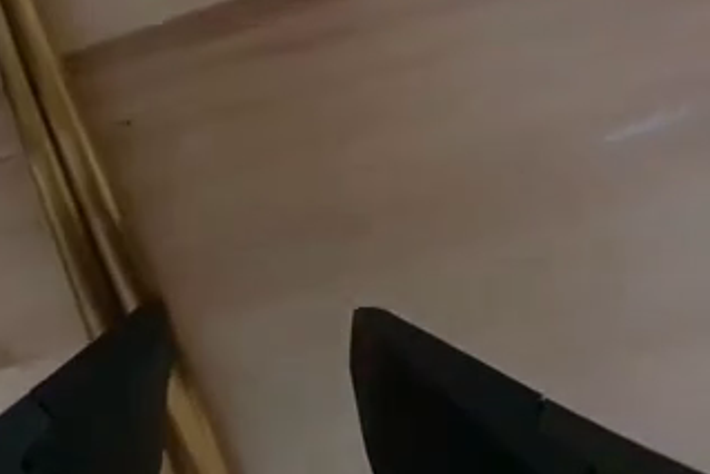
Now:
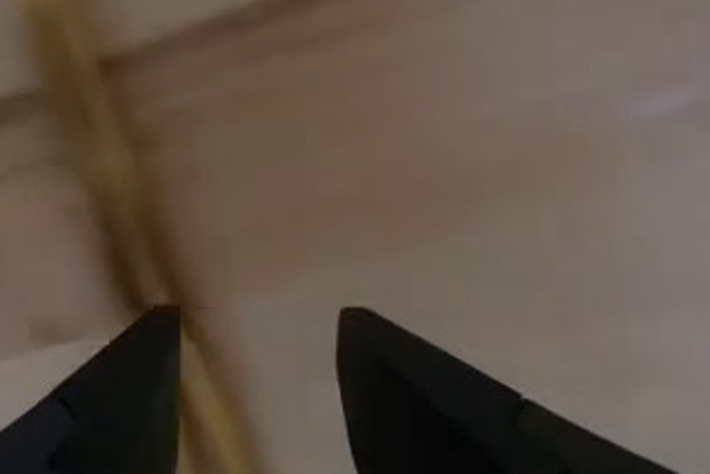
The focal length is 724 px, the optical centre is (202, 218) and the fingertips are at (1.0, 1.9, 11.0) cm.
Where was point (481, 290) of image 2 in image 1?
[468, 312]
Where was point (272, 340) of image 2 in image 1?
[249, 359]
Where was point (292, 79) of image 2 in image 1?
[268, 83]
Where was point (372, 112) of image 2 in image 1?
[353, 123]
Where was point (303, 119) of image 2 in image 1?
[280, 126]
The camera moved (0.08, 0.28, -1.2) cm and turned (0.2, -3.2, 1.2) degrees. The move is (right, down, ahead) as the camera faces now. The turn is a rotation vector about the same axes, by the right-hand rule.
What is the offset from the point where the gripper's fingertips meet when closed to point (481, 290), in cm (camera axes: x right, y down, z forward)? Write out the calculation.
Same point in image 1: (468, 312)
Lens distortion: small
Without the rotation = (468, 312) rotated by (-0.2, 3.2, -1.2) degrees = (517, 311)
Disparity in x = 517 - 481 = 36 px
Pixels from centre = 517 - 202 = 315 px
Depth = (focal length * move right - pixels from centre * move ahead) / disparity = (724 * 0.08 - 315 * (-1.2)) / 36 = (57.92 - (-378)) / 36 = 435.92 / 36 = 12.1 cm
Right of the camera = (x - centre x) * depth / focal length = (481 - 202) * 12.1 / 724 = 4.7 cm
Down from the camera = (y - centre y) * depth / focal length = (290 - 218) * 12.1 / 724 = 1.2 cm
Offset = (right, down, depth) - fingertips = (4.7, 1.2, 12.1) - (1.0, 1.9, 11.0) = (3.7, -0.7, 1.1) cm
Between the fingers? maybe
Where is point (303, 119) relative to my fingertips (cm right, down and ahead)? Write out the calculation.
Same point in image 1: (280, 126)
Lens distortion: small
Without the rotation = (280, 126) rotated by (-0.2, 3.2, -1.2) degrees = (319, 126)
Disparity in x = 319 - 303 = 16 px
Pixels from centre = 319 - 202 = 117 px
Depth = (focal length * move right - pixels from centre * move ahead) / disparity = (724 * 0.08 - 117 * (-1.2)) / 16 = (57.92 - (-140.4)) / 16 = 198.32 / 16 = 12.4 cm
Right of the camera = (x - centre x) * depth / focal length = (303 - 202) * 12.4 / 724 = 1.7 cm
Down from the camera = (y - centre y) * depth / focal length = (119 - 218) * 12.4 / 724 = -1.7 cm
Offset = (right, down, depth) - fingertips = (1.7, -1.7, 12.4) - (1.0, 1.9, 11.0) = (0.7, -3.6, 1.4) cm
Between the fingers? no
